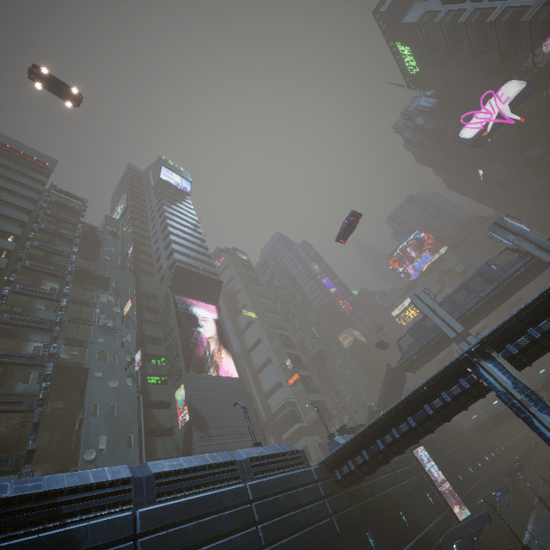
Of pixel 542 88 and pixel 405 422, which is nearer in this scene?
pixel 405 422

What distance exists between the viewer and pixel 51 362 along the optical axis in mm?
23922

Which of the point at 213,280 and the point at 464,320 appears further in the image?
the point at 213,280

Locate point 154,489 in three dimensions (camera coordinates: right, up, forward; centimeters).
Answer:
(-555, -986, 1264)

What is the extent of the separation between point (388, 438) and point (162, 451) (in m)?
22.0

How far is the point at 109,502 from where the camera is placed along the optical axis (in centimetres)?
1131

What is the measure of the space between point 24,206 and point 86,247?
34.5 ft

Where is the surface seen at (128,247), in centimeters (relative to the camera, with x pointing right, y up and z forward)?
(-2504, 463, 4700)

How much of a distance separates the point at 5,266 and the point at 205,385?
2510cm

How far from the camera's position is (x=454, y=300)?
39438mm

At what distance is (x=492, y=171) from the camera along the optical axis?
7938 centimetres

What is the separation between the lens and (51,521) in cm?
1005

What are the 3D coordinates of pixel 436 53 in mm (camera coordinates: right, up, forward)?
(37240, 50871, 63219)

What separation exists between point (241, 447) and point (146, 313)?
22.6 metres

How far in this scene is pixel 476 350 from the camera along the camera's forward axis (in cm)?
1625

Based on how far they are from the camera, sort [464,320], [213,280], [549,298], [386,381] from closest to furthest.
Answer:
[549,298]
[464,320]
[386,381]
[213,280]

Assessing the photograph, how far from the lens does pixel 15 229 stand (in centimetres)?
3047

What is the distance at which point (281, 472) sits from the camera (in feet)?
58.8

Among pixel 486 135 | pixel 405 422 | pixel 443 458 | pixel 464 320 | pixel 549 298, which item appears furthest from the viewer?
pixel 486 135

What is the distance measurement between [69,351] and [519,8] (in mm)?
81899

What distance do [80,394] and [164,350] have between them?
11.0 meters

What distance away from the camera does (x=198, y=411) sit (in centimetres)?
3008
